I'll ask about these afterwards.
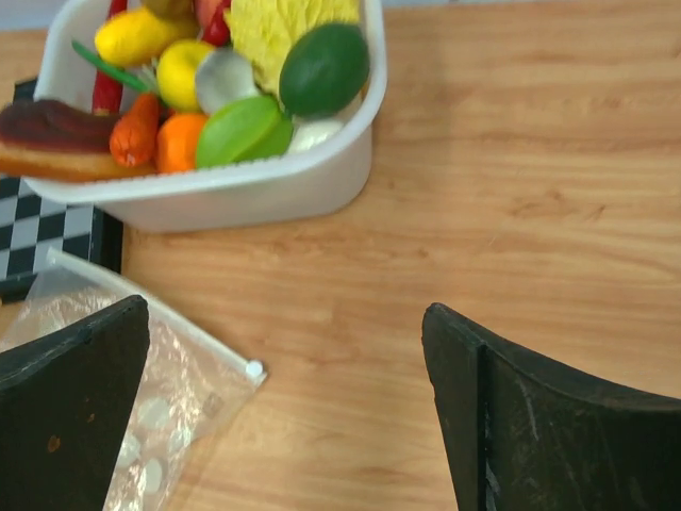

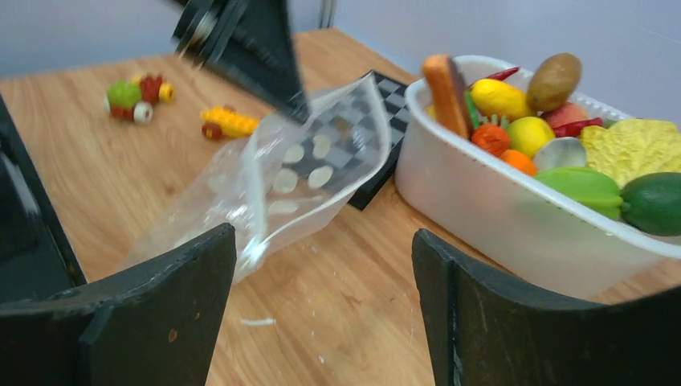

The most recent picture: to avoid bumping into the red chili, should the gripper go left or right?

left

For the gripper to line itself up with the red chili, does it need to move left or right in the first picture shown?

left

